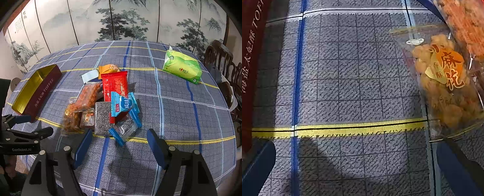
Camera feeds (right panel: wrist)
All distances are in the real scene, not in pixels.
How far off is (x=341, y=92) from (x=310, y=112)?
0.028 meters

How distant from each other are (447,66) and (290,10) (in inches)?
6.20

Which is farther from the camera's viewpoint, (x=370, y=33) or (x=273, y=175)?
(x=370, y=33)

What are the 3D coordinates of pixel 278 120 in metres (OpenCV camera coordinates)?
(-0.067, 0.019, 0.148)

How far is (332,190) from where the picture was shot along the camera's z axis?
0.132 meters

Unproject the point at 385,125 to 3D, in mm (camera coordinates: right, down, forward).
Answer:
(17, 21, 148)

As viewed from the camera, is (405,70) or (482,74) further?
(405,70)

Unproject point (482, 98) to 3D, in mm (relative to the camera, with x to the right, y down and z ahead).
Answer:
(92, 2, 136)

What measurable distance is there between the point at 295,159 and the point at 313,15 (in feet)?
0.429

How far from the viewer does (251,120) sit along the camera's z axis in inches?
5.78

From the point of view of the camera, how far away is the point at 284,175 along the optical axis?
0.134 meters

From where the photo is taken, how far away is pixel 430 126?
0.148 metres

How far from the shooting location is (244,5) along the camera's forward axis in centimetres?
13.1

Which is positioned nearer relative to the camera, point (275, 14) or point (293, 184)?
point (293, 184)

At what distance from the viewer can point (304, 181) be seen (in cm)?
13.3

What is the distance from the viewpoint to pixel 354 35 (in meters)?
0.170

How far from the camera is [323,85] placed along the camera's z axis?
156mm

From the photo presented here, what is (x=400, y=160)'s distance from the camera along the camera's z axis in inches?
5.52

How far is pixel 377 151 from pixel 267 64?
0.119 metres

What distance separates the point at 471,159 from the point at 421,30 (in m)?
0.117

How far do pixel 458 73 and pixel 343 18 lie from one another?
0.112 m
